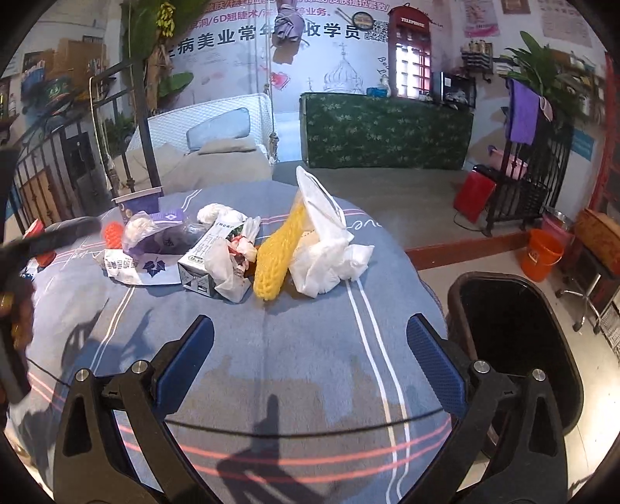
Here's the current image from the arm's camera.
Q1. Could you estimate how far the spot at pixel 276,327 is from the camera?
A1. about 0.21 metres

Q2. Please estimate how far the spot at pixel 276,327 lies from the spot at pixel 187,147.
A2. about 1.79 metres

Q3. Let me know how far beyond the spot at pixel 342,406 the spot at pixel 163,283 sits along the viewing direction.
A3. about 0.11 metres

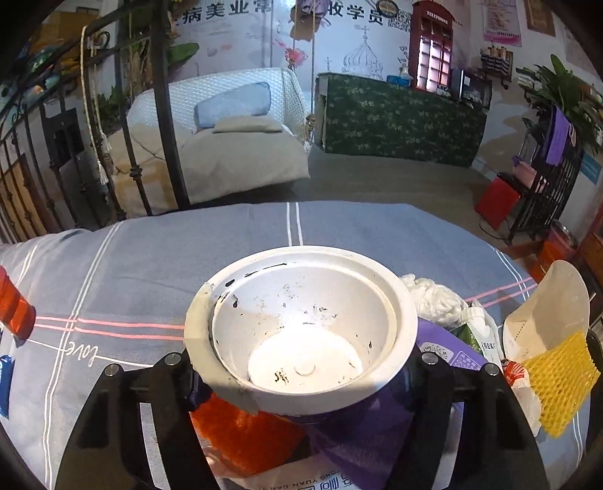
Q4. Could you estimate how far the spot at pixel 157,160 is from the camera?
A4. about 0.96 metres

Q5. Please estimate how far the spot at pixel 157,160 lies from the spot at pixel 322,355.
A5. about 1.26 metres

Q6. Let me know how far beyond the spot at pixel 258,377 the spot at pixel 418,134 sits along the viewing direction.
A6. about 1.66 metres

